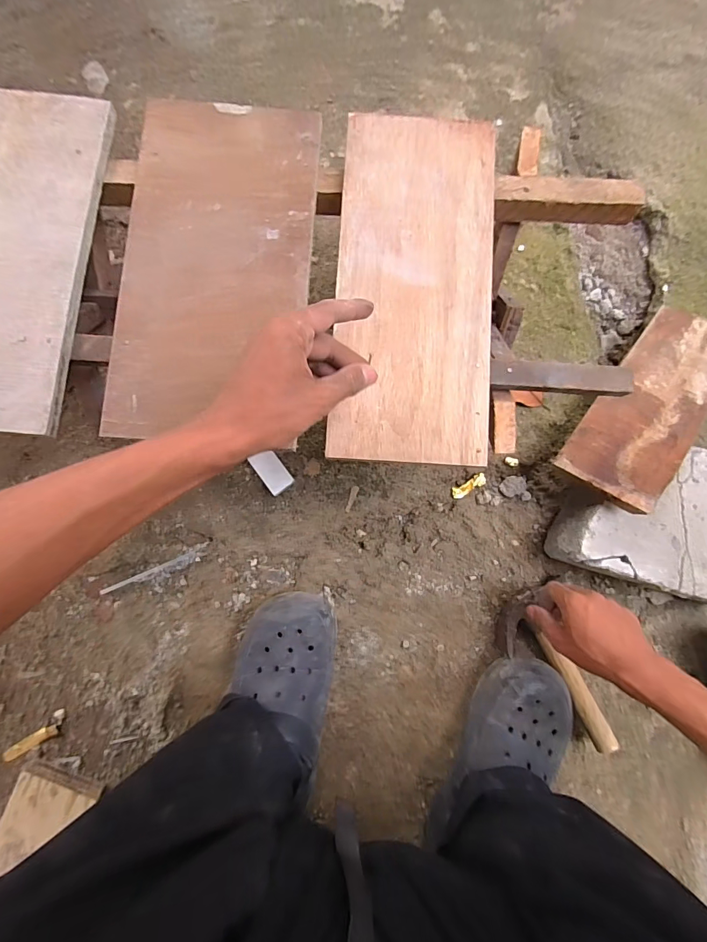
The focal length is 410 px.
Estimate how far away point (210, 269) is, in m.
0.386
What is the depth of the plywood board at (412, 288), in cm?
39.1
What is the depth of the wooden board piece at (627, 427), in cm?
54.8
